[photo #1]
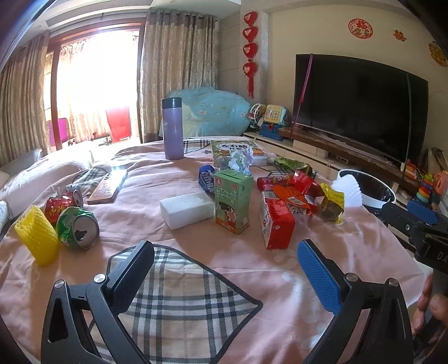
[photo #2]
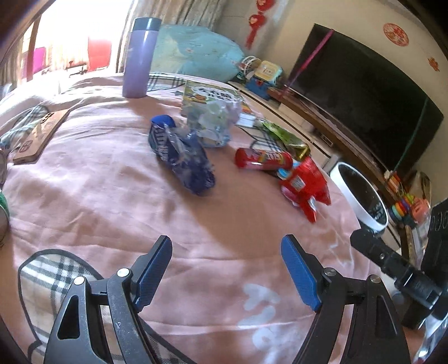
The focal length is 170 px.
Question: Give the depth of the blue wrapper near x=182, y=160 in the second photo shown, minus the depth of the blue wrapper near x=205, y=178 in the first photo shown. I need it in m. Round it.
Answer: -0.17

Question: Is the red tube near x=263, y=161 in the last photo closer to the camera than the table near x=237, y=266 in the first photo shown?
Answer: No

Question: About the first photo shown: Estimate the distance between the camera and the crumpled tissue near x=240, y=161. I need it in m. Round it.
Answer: 0.43

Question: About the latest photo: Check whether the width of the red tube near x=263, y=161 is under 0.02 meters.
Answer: No

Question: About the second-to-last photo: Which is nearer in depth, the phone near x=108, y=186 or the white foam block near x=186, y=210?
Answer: white foam block

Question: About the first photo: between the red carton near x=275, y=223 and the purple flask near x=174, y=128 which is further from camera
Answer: purple flask

